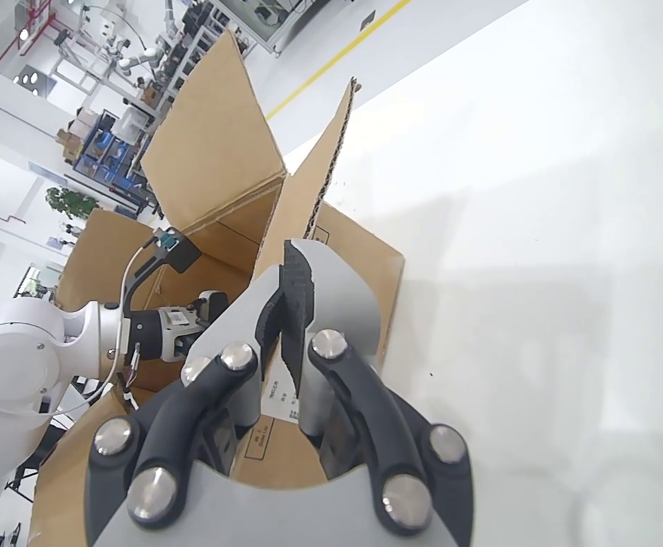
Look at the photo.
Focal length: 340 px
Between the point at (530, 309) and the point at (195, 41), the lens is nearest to the point at (530, 309).
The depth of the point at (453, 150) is three hundred sixty-three millimetres.
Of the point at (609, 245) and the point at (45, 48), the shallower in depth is the point at (609, 245).
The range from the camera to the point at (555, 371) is two hundred twenty-eight millimetres.
